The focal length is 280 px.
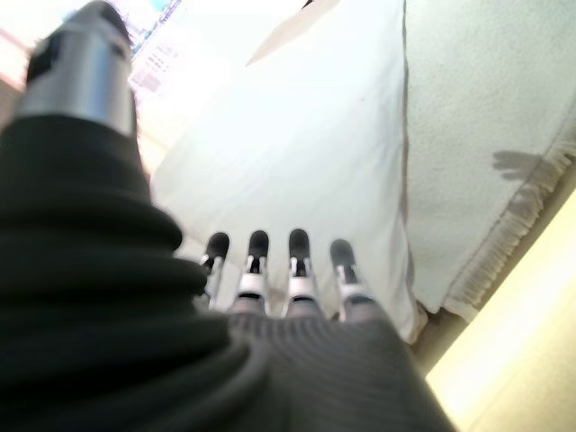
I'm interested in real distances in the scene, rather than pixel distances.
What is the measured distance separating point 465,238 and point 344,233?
0.631ft

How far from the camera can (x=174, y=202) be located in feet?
2.910

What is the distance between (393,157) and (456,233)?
0.159m

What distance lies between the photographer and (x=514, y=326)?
17.84 inches

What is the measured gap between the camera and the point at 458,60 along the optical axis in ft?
1.860

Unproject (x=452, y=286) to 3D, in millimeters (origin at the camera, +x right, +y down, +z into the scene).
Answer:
(290, 142, 460)

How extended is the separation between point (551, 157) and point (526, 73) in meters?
0.163

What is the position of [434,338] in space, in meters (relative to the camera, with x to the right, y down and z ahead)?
(0.269, 0.231, 0.474)

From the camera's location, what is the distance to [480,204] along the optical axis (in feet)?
1.562

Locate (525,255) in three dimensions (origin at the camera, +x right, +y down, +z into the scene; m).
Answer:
(0.414, 0.094, 0.474)

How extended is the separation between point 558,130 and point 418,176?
0.227m

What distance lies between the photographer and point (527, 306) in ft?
1.494

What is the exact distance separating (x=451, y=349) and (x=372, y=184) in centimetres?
30.0

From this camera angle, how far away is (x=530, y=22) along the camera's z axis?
546 millimetres

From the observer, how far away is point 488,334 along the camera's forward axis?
46.3 cm

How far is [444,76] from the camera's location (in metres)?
0.566

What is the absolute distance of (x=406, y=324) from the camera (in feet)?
1.404

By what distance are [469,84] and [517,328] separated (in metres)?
0.426
